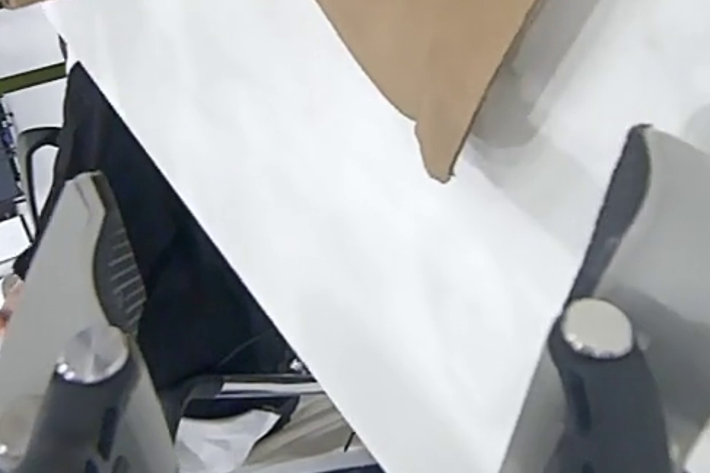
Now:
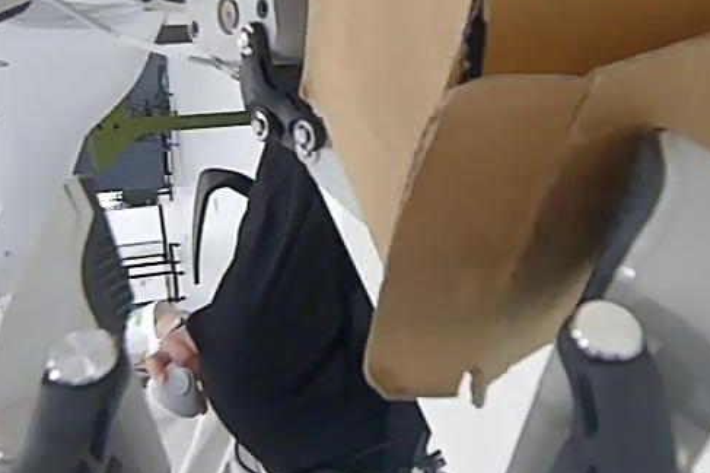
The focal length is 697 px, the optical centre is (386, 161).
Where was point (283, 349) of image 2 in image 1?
hidden
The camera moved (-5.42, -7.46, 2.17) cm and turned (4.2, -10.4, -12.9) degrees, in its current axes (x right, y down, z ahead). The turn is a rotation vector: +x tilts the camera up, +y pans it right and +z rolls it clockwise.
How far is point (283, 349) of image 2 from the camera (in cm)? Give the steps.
Same point in image 1: hidden, so can't triangulate
Depth by eye ≈ 62.4 cm
